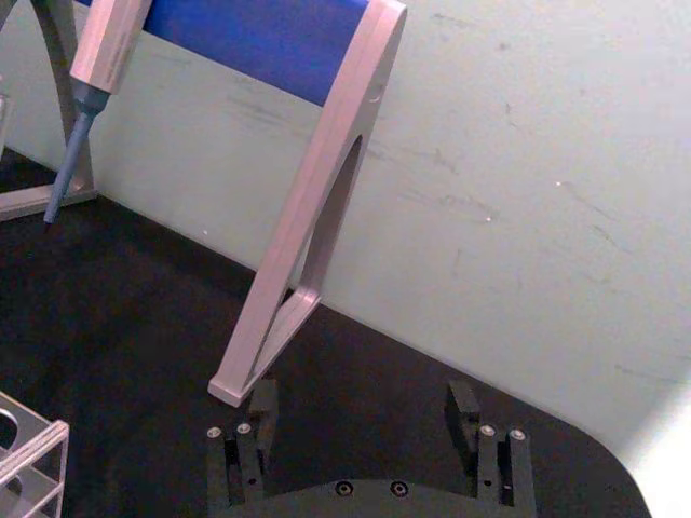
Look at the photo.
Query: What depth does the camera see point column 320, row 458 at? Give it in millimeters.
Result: Around 284 mm
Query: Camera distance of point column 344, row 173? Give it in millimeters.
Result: Around 326 mm
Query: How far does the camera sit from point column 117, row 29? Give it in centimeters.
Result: Around 25.7 cm
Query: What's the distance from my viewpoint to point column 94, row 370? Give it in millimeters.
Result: Around 280 mm
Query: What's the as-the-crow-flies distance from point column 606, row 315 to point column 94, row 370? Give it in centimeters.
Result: Around 41.5 cm
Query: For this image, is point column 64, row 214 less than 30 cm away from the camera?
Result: No
